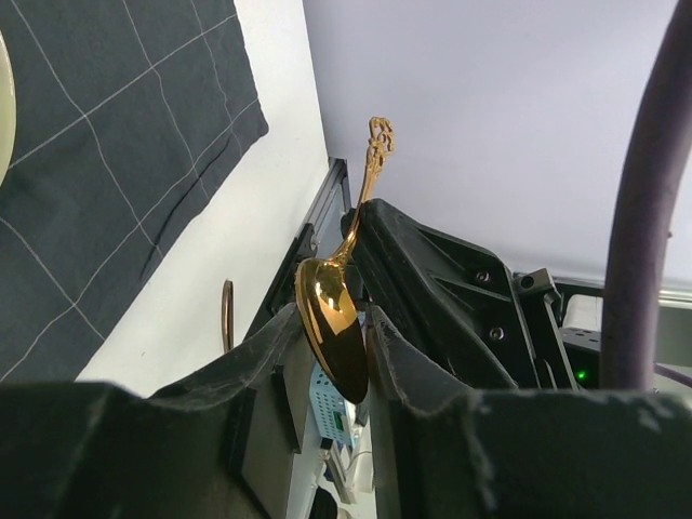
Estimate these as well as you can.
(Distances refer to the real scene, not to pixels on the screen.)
The distance separating the point at (x=63, y=214) and the point at (x=124, y=116) is roughly 9.3 cm.
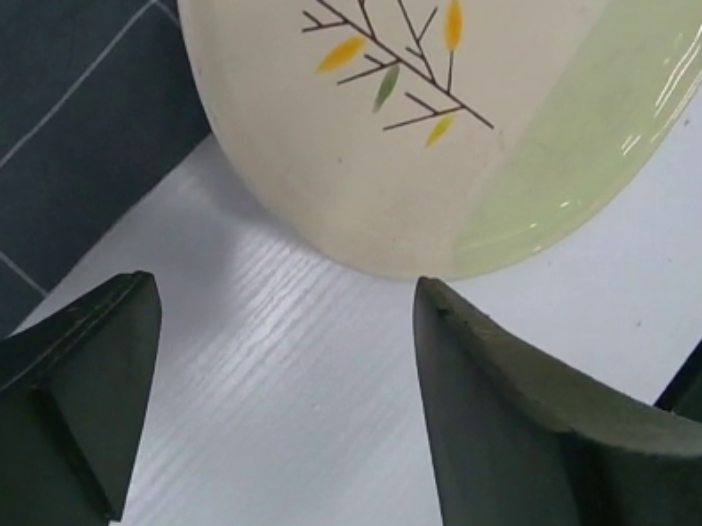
The distance separating the point at (x=48, y=290) and the point at (x=384, y=397) is roughly 12.0 cm.
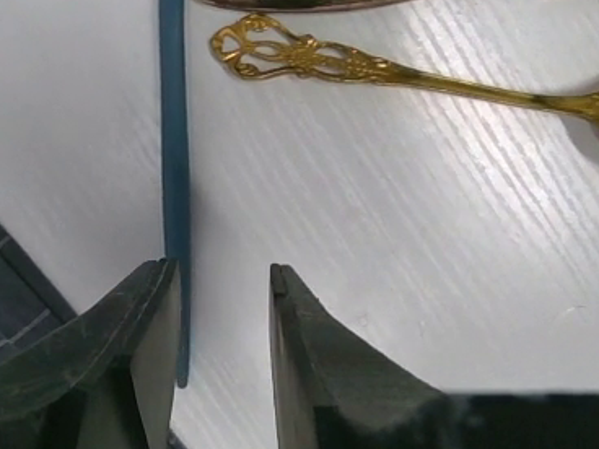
The distance separating the blue fork @ (x=176, y=132) and the point at (x=209, y=200) is roughly 2.3 cm.
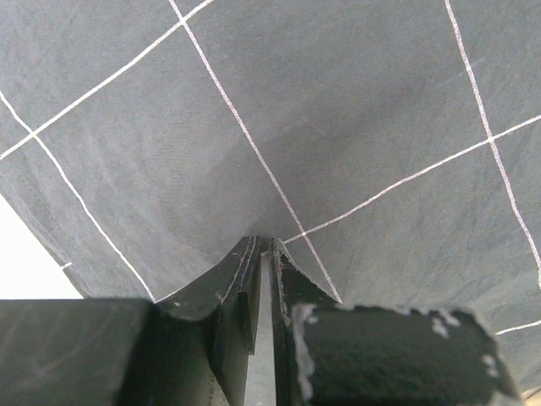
The distance separating the point at (x=247, y=335) and the cloth @ (x=338, y=127) is roughly 8.7 cm.
